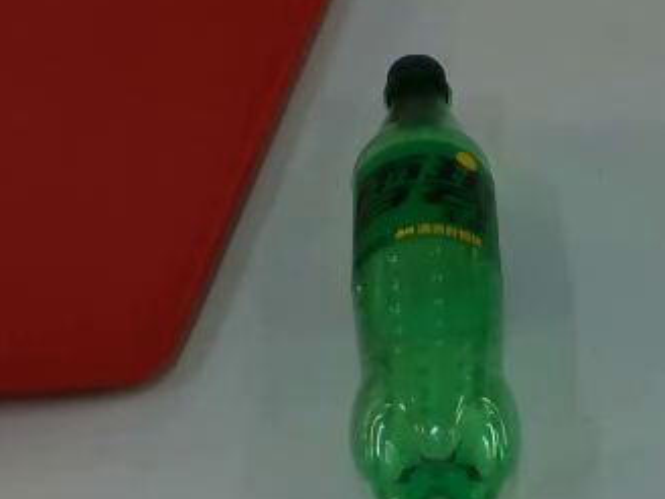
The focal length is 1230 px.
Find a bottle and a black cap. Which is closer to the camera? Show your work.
Bottle: pixel (434, 422), depth ≈ 43.8 cm
Black cap: pixel (416, 74), depth ≈ 57.3 cm
Comparison: 43.8 < 57.3
Closer: bottle
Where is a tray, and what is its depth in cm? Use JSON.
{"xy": [69, 57], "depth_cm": 65.4}
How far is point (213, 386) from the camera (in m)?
0.508
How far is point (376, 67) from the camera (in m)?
0.647
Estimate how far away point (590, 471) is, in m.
0.476
